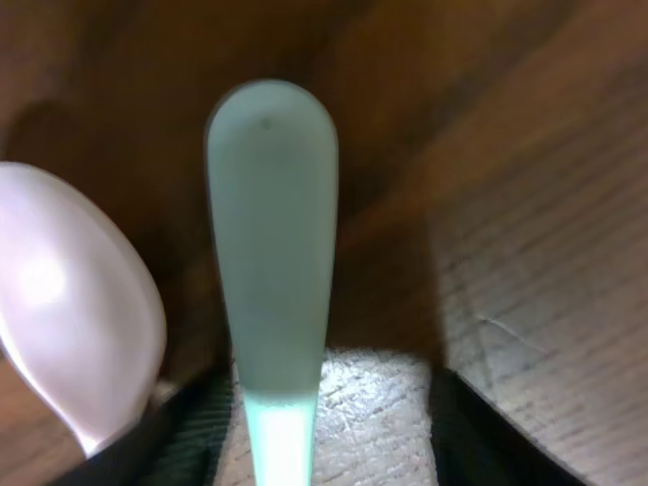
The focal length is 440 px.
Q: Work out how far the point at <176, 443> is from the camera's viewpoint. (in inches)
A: 2.7 in
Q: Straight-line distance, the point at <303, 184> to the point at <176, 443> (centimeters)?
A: 4.7 cm
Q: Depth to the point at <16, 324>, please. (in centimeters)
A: 8.0 cm
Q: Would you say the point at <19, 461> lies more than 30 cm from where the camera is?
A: No
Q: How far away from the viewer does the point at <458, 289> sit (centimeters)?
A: 8.9 cm
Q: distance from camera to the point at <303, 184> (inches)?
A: 3.0 in
